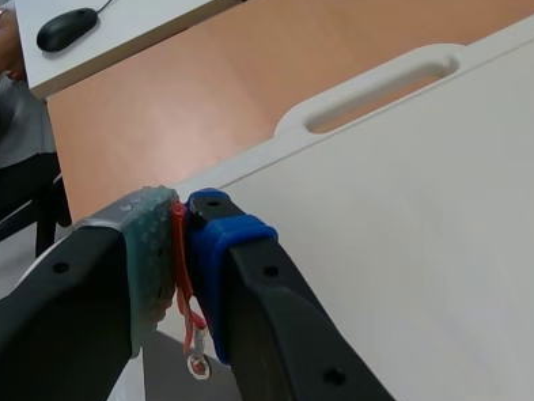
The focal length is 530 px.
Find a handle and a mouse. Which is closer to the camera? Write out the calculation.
Handle: at (438, 60), depth ≈ 34.4 cm
Mouse: at (69, 26), depth ≈ 82.7 cm
Depths: 34.4 < 82.7
Closer to the camera: handle
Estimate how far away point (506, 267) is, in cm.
25.4
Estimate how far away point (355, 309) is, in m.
0.26
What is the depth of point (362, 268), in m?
0.27
